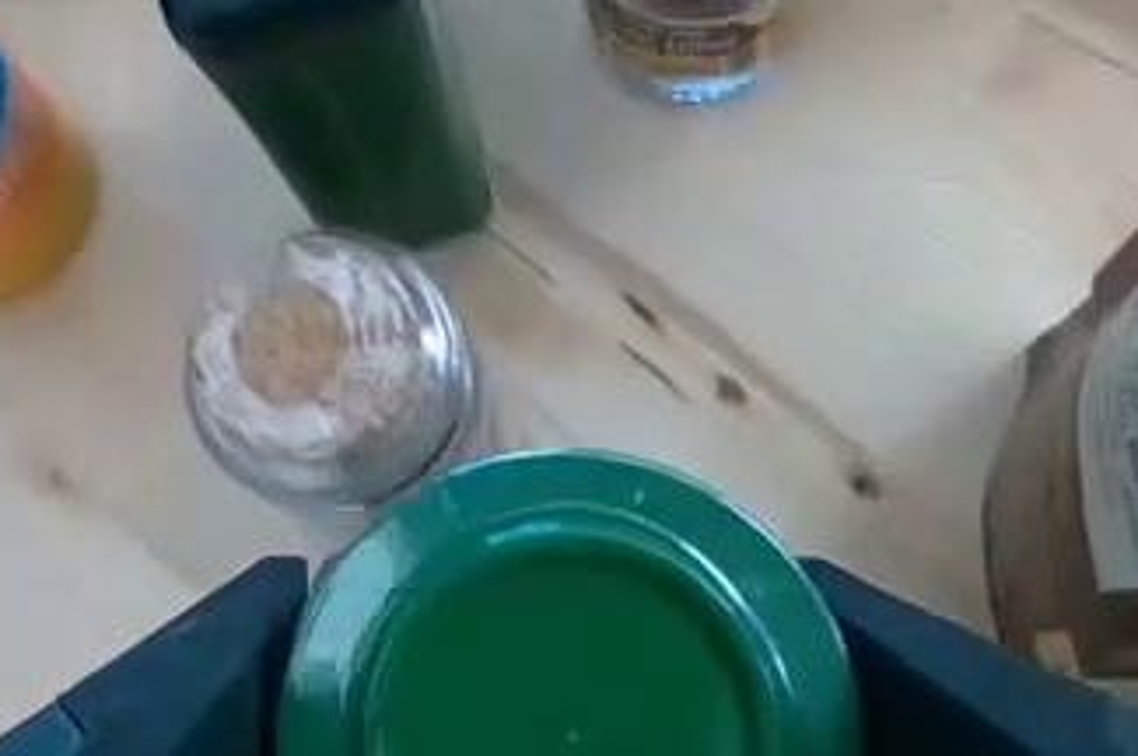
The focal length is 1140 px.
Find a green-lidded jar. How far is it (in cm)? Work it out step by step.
Pixel: (572, 743)
Edges: (281, 743), (859, 743)
Apparent size = 859 - 281 = 578 px
Real size ≈ 4.2 cm
Distance = focal length × real size / apparent size = 1140 × 4.2 / 578 = 8.3 cm
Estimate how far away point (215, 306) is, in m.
0.150
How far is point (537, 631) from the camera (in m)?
0.085
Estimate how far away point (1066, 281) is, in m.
0.190
